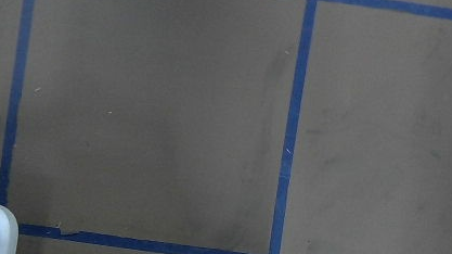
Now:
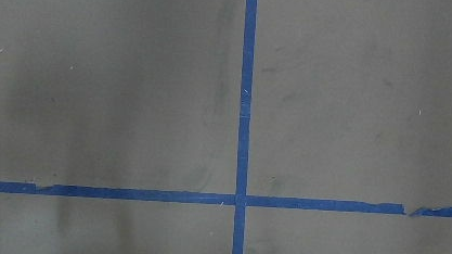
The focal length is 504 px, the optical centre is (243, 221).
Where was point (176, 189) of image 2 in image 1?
[206, 246]
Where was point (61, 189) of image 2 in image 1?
[86, 236]
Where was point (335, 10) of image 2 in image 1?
[386, 75]
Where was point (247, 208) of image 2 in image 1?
out of view
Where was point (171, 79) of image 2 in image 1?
[212, 133]
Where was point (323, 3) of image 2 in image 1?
[374, 68]
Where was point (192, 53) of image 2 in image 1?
[235, 108]
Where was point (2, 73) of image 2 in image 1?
[37, 112]
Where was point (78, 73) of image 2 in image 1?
[116, 118]
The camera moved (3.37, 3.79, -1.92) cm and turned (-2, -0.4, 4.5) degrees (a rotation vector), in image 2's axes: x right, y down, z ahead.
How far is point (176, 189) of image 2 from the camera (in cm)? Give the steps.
Same point in image 1: (206, 246)
Lens distortion: small
Without the rotation = (206, 246) rotated by (2, 0.4, -4.5) degrees = (211, 231)
Shift in y = 231 - 189 = 42 px
Pixels from centre = 231 - 221 = 10 px
Depth = (focal length * move down - pixels from centre * move ahead) / shift = (504 * 3.79 - 10 * (-1.92)) / 42 = (1910.16 - (-19.2)) / 42 = 1929.36 / 42 = 45.9 cm
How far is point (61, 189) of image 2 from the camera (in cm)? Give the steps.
Same point in image 1: (86, 236)
Lens distortion: small
Without the rotation = (86, 236) rotated by (2, 0.4, -4.5) degrees = (91, 231)
Shift in y = 231 - 189 = 42 px
Pixels from centre = 231 - 221 = 10 px
Depth = (focal length * move down - pixels from centre * move ahead) / shift = (504 * 3.79 - 10 * (-1.92)) / 42 = (1910.16 - (-19.2)) / 42 = 1929.36 / 42 = 45.9 cm
